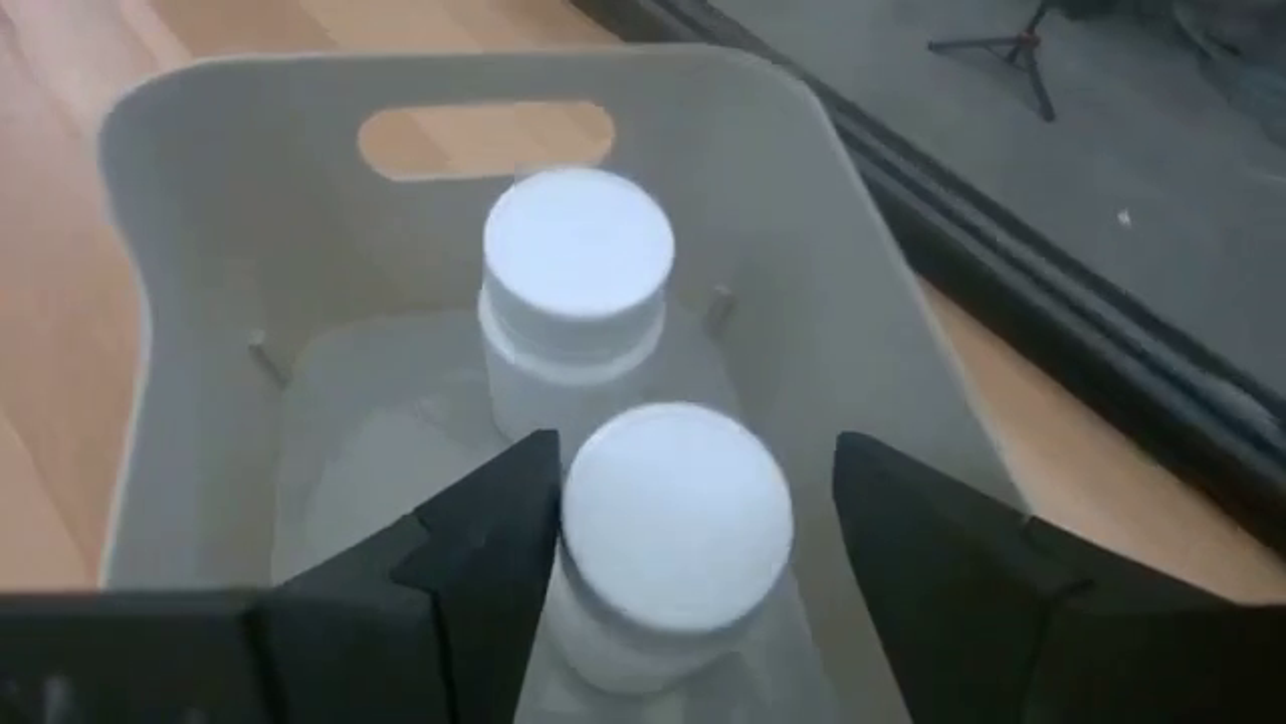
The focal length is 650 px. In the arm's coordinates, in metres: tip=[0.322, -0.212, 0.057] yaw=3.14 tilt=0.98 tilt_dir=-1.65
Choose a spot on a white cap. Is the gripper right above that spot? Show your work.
White cap: at (676, 495)
Where the gripper would land: (703, 472)
Offset right in the image ≈ -0.006 m
Offset up in the image ≈ -0.007 m
Image right, in the arm's axes = (cos(yaw), sin(yaw)) = (cos(3.14), sin(3.14)) = (-1.000, 0.002)
Image up, in the arm's axes = (-sin(yaw), cos(yaw)) = (-0.002, -1.000)
Move = offset right × image right + offset up × image up = -0.006 × (-1.000, 0.002) + (-0.007) × (-0.002, -1.000) = (0.006, 0.007) m
Target = tip + move = (0.322, -0.212) + (0.006, 0.007) = (0.328, -0.205) m
Length of the move = √(0.006² + 0.007²) = 0.009 m
Lined up (within 0.02 m)? 0.009 < 0.02, so yes
